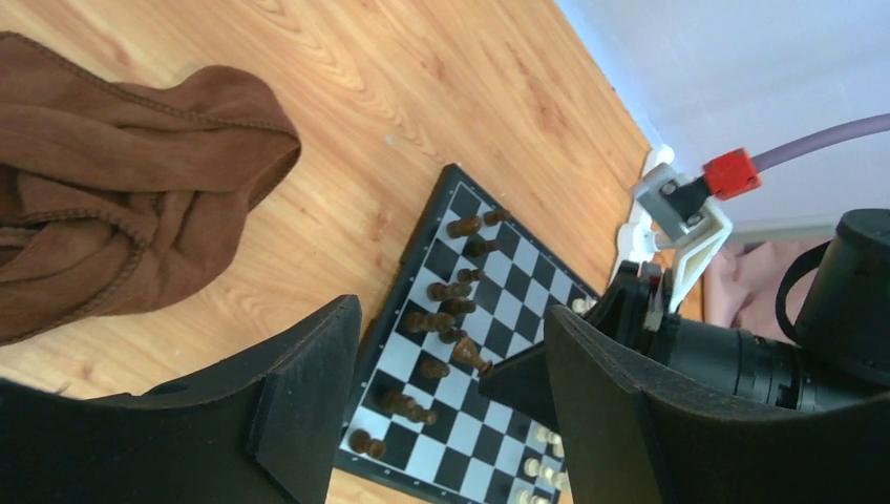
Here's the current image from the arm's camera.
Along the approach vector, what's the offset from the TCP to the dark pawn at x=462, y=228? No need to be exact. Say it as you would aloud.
Twenty centimetres
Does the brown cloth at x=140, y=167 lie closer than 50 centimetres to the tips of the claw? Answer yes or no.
Yes
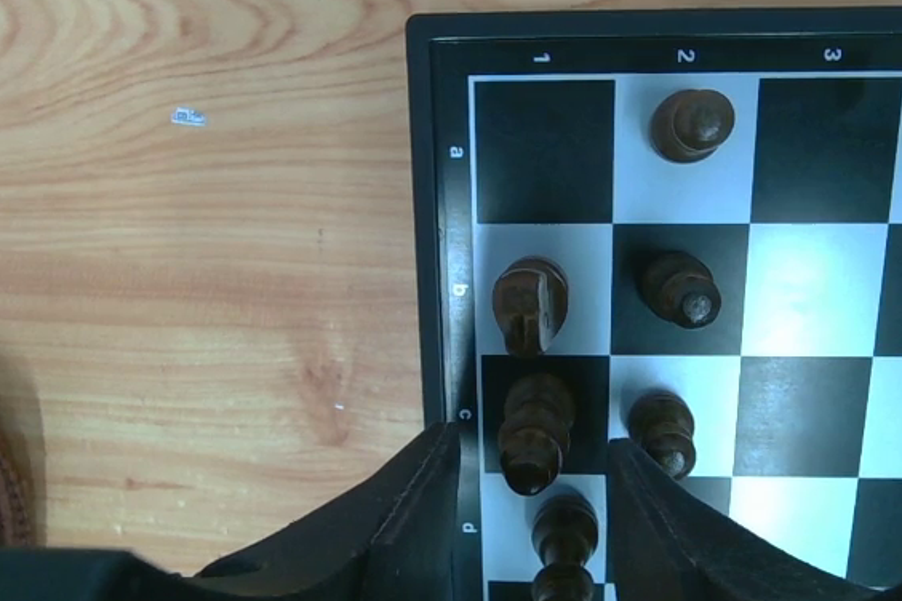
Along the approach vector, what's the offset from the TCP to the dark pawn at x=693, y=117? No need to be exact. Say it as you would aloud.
Four centimetres
